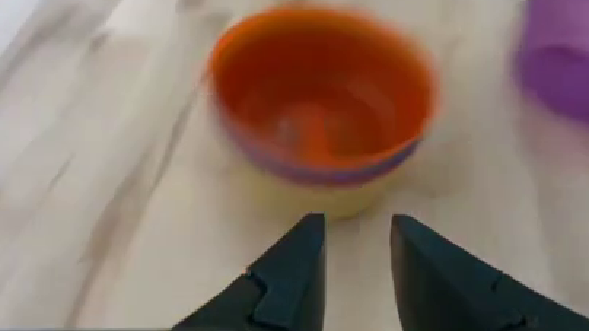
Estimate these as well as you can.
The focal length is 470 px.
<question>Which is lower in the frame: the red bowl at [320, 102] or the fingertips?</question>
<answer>The fingertips</answer>
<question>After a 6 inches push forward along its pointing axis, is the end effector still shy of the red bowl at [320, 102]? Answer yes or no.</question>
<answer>Yes</answer>
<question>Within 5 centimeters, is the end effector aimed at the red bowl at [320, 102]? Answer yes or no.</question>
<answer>Yes</answer>
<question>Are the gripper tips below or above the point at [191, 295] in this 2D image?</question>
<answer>Above</answer>
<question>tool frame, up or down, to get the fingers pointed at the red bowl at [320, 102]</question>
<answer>Down</answer>
